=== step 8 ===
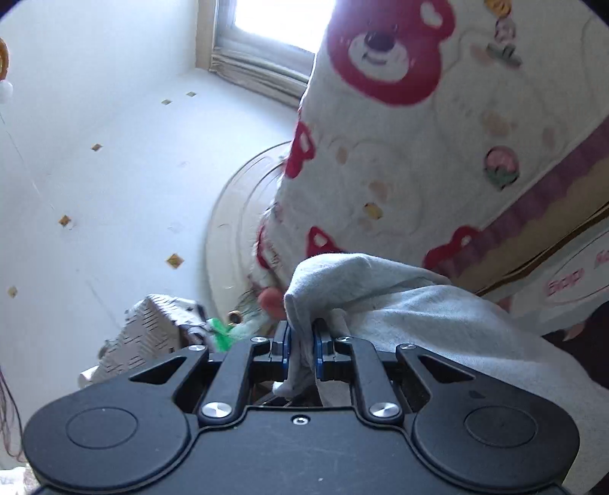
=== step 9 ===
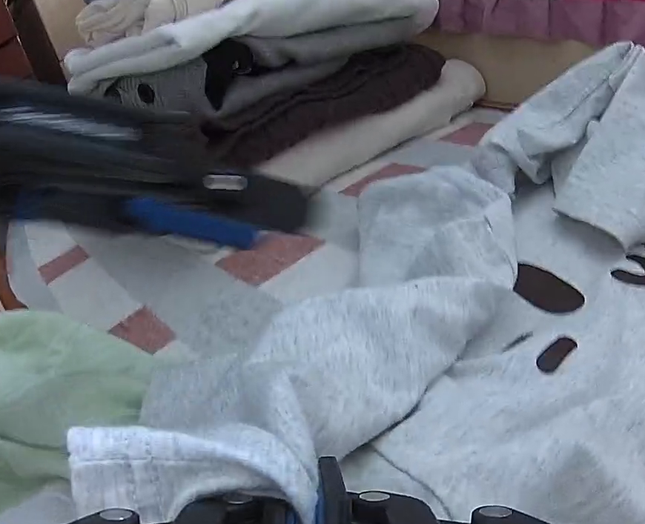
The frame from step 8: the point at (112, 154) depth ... 64 inches
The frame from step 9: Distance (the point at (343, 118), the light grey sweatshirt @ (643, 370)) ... 14 inches
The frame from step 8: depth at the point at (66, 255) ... 51 inches
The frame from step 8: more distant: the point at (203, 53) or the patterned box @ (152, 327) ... the point at (203, 53)
